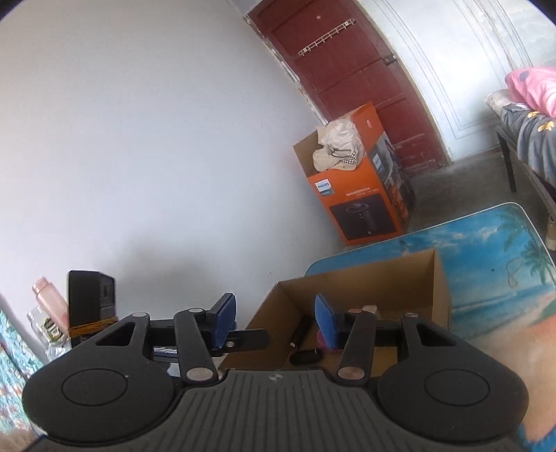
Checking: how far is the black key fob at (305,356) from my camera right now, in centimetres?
40.1 cm
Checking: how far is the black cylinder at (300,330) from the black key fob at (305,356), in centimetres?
7.1 cm
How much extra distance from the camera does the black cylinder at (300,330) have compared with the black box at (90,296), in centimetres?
27.9 cm
